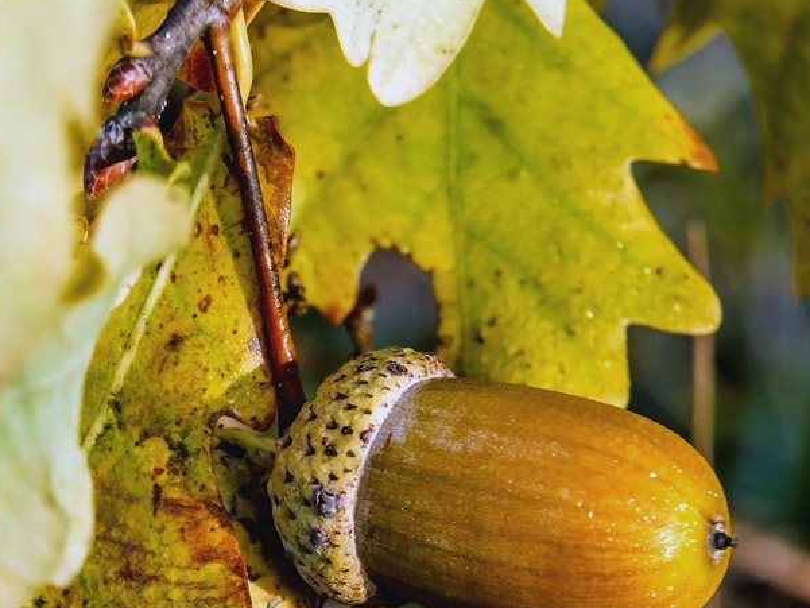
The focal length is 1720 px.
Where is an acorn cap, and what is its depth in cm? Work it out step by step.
Location: (340, 467)
Edges: (305, 580), (376, 349)
Size in the image = sqrt((376 - 305)^2 + (580 - 349)^2) = 242 px
Actual size: about 1.5 cm
Depth = focal length * actual size / size in the image = 1720 * 1.5 / 242 = 10.7 cm
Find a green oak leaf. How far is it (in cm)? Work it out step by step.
Location: (493, 192)
Edges: (258, 58), (717, 314)
Size in the image = sqrt((717 - 258)^2 + (314 - 58)^2) = 526 px
Actual size: about 3.8 cm
Depth = focal length * actual size / size in the image = 1720 * 3.8 / 526 = 12.4 cm
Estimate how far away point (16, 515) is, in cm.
8.8
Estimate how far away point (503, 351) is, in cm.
12.3
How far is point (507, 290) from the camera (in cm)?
12.3
